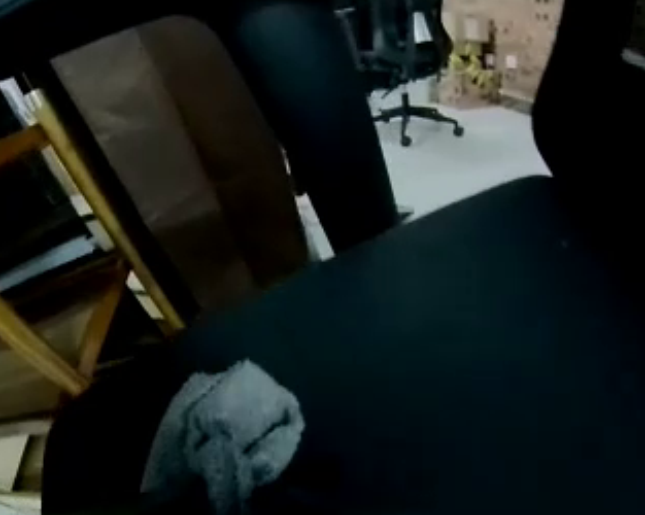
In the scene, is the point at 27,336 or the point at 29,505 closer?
the point at 27,336

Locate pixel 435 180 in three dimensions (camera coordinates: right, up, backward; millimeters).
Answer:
(576, 396, -1630)

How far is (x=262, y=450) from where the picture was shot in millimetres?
93

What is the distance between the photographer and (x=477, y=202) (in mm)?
213

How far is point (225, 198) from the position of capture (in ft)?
1.659

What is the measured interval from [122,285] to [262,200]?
26.1cm

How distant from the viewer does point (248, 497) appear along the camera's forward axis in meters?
0.082

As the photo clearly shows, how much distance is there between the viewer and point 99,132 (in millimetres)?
343

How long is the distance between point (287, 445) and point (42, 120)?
41.4 cm

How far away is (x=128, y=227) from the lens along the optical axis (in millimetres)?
395

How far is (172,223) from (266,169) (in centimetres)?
17.0

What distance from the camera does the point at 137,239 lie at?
413 mm

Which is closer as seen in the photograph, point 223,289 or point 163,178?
point 163,178

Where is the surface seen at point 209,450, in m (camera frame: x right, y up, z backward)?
(-0.035, -0.063, -0.084)

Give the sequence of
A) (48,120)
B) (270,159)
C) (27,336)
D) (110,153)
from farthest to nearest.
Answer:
(270,159) > (110,153) > (48,120) > (27,336)

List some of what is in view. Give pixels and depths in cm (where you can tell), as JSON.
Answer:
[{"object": "grey knitted cloth", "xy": [225, 429], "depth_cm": 9.1}, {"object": "seat", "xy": [530, 357]}]

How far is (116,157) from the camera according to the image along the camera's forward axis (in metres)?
0.367

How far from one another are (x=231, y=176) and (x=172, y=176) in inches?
3.68
